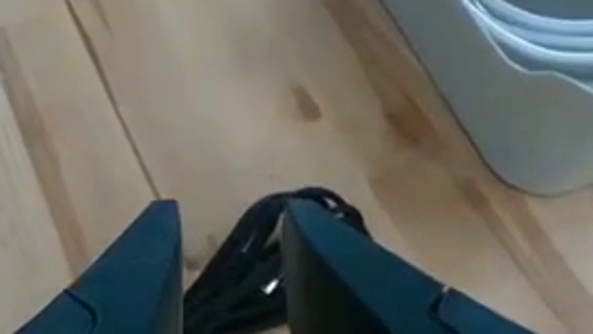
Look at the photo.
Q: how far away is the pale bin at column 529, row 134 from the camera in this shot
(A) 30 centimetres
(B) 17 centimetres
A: A
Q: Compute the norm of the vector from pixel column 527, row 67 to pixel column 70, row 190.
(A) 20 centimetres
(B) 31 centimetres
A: A
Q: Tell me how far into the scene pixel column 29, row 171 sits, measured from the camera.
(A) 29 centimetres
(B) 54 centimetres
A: A
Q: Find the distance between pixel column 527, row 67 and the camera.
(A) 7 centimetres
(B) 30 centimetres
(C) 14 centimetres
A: B
